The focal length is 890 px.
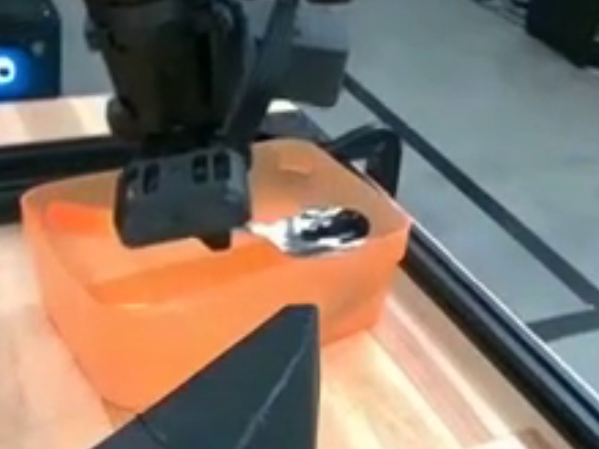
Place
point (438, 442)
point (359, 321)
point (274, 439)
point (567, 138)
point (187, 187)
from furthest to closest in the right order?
point (567, 138) → point (359, 321) → point (438, 442) → point (187, 187) → point (274, 439)

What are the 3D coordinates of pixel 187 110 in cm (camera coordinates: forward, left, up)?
(41.2, 4.9, 5.2)

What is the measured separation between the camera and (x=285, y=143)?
0.576 metres

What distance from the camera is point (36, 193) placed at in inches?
20.03

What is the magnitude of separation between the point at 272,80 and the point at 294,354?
0.335 meters

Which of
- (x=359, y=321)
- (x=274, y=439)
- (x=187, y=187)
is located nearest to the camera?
(x=274, y=439)

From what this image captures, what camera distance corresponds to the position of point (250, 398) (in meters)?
0.078

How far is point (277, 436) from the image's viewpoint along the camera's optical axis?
0.259 feet

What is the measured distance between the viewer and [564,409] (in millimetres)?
454

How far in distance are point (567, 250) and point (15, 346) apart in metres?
1.973

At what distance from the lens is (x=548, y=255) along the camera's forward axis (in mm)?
2232

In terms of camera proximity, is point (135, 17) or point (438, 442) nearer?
point (135, 17)

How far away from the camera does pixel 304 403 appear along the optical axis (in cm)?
9.0

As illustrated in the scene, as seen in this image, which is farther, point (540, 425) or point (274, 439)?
point (540, 425)

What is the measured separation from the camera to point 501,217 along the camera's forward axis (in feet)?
7.845

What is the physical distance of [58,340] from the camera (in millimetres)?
497

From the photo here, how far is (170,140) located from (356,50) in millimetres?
3139

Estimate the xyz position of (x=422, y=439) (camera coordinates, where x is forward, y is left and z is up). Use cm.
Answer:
(44.7, -6.3, -10.8)

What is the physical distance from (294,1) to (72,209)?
0.634 ft

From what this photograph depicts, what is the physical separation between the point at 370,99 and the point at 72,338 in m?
2.643

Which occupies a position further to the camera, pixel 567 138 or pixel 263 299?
pixel 567 138

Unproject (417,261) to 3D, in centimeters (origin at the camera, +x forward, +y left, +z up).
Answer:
(56.8, -7.7, -2.3)
